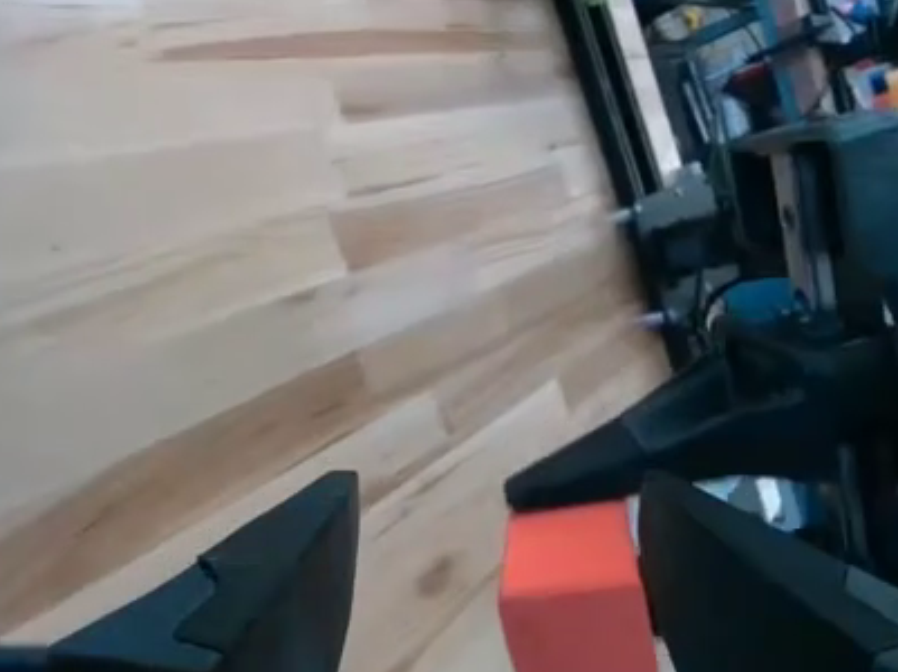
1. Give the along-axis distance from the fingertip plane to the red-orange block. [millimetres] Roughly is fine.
29 millimetres.
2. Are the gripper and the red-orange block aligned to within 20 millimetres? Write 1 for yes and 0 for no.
0
